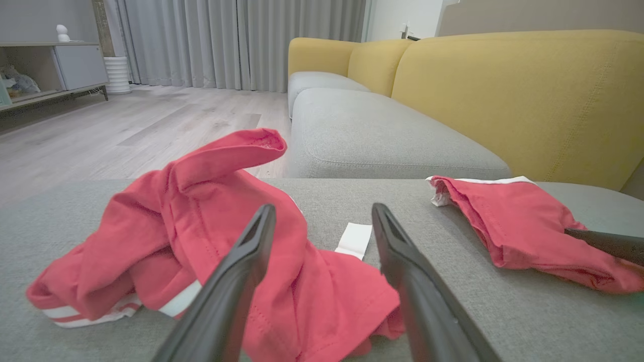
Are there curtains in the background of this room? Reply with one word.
Yes

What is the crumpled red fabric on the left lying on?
A grey cushioned surface

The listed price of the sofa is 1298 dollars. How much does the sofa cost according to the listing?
The sofa costs 1298 dollars.

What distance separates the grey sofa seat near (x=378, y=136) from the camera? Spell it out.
Sixty-three centimetres.

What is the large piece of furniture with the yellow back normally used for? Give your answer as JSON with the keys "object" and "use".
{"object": "sofa", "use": "sitting and relaxing"}

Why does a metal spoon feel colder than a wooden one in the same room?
Metal conducts heat away from your hand faster than wood does.

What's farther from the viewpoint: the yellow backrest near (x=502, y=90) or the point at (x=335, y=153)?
The yellow backrest near (x=502, y=90).

